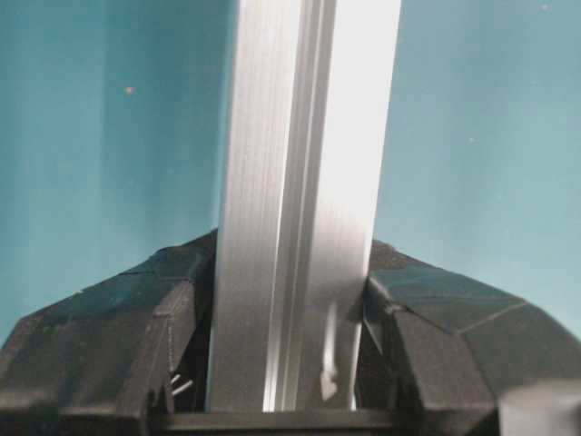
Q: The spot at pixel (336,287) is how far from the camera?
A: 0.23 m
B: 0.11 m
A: B
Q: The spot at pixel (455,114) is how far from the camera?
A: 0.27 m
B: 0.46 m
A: A
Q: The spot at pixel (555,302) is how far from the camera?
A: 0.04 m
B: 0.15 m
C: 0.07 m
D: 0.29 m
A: D
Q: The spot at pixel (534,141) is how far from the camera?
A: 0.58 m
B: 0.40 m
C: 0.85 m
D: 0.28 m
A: D
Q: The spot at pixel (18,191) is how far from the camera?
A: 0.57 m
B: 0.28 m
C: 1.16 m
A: B
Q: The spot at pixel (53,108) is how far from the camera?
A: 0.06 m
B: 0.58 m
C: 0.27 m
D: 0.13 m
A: C
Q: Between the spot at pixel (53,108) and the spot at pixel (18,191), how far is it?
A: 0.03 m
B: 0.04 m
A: B
